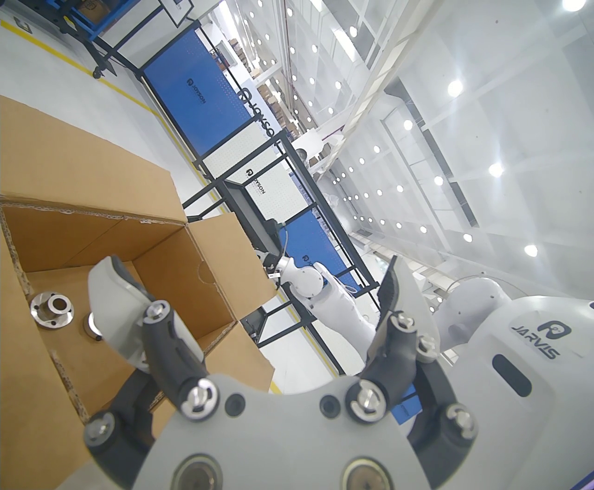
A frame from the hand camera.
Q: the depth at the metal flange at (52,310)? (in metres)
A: 0.276 metres.
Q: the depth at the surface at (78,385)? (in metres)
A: 0.273 metres.
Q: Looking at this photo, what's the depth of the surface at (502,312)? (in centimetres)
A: 33.9 centimetres.
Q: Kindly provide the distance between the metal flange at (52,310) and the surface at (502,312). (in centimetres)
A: 67.0 centimetres.
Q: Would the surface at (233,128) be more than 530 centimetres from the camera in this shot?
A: Nope.
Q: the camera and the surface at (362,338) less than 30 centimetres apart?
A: Nope.
